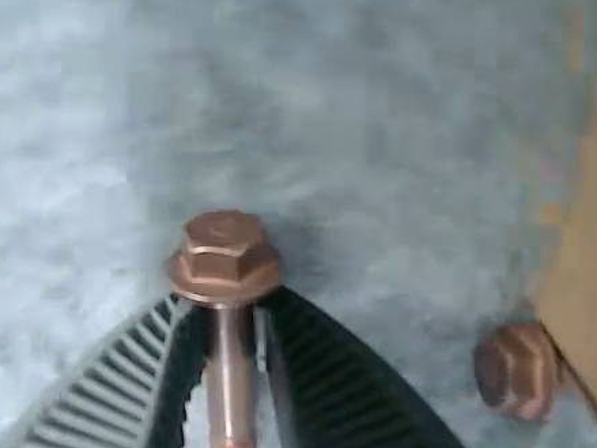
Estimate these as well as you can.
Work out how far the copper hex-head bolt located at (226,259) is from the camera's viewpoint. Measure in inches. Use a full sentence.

The camera is 4.0 inches from the copper hex-head bolt located at (226,259).

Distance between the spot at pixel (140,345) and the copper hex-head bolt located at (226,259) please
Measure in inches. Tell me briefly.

The distance is about 0.8 inches.

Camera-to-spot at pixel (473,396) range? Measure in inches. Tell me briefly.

Roughly 5.0 inches from the viewpoint.

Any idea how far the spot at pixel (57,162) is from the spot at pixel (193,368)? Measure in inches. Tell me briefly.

Close to 1.7 inches.

